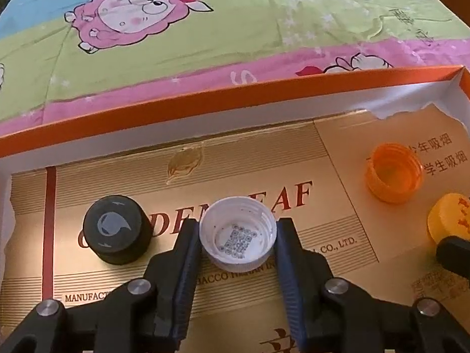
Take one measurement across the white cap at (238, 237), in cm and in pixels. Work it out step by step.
Real size: about 3.1 cm
Endpoints: (238, 196), (238, 273)
Size in the image = 273 - 196 = 77 px
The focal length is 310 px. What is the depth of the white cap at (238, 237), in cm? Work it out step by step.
Distance = focal length * real size / size in the image = 310 * 3.1 / 77 = 12.5 cm
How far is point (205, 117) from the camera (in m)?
0.148
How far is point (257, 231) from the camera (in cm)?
12.2
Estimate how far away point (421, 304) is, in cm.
6.6
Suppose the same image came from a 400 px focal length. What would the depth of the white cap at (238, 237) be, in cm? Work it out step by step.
Distance = focal length * real size / size in the image = 400 * 3.1 / 77 = 16.1 cm
